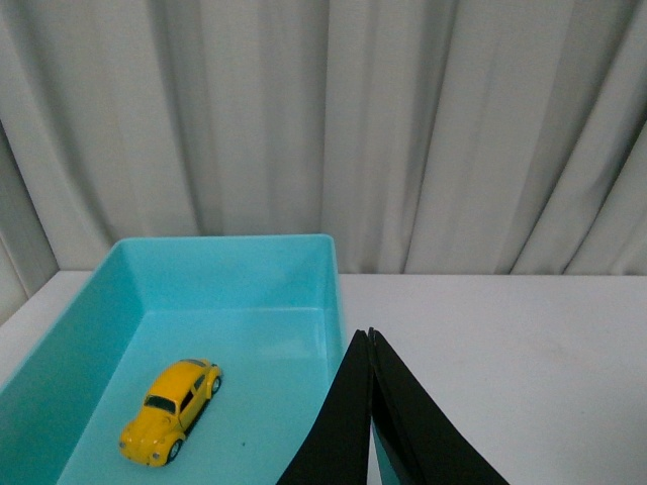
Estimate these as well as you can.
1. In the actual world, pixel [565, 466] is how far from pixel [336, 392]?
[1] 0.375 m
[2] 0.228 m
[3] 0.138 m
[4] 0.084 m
1
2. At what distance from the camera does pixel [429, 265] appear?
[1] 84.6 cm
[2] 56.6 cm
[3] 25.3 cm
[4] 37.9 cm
2
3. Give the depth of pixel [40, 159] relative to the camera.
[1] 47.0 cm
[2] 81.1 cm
1
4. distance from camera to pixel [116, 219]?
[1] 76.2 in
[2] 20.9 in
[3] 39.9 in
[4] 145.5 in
2
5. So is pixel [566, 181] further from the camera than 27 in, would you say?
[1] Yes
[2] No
2
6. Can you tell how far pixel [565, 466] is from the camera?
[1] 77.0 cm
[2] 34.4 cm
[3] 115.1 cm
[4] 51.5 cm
2
